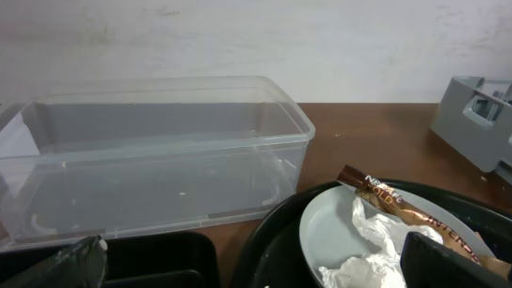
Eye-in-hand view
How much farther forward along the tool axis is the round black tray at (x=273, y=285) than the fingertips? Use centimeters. 11.7
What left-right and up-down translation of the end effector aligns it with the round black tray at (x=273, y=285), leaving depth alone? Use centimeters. 1.6 right, 16.2 down
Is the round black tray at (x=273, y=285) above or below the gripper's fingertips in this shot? below
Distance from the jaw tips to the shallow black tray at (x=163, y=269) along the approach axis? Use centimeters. 12.4
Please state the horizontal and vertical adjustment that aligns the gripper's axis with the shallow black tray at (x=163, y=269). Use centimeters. 8.3 left, 15.2 down
